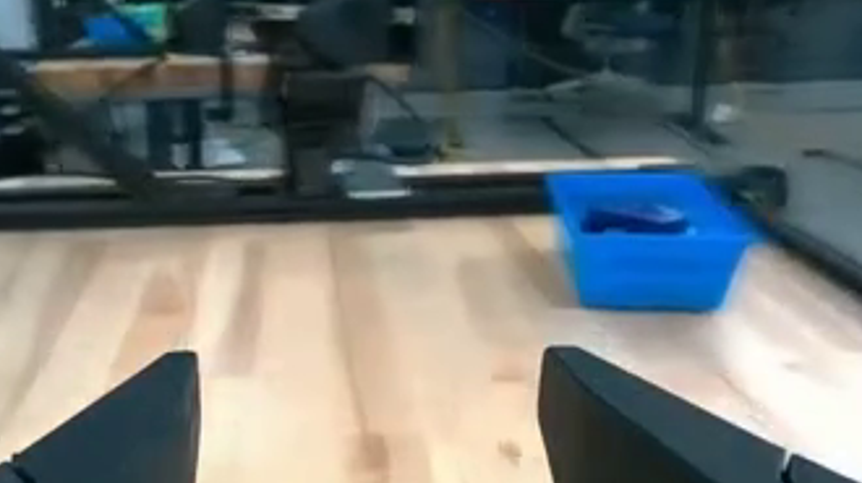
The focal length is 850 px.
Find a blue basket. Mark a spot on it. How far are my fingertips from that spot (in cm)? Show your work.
Where the fingertips would meet: at (391, 396), depth ≈ 10.9 cm
Blue basket: at (641, 272), depth ≈ 56.7 cm
Forward = object depth − fingertip depth = 56.7 − 10.9 = 45.8 cm
Right of the fingertips ≈ 21.2 cm
Down from the fingertips ≈ -0.5 cm
Total distance = √(forward² + right² + down²) = √(45.8² + 21.2² + (-0.5)²) = 50.5 cm
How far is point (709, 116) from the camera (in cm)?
440.7
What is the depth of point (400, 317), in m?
0.573
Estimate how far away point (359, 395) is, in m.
0.478
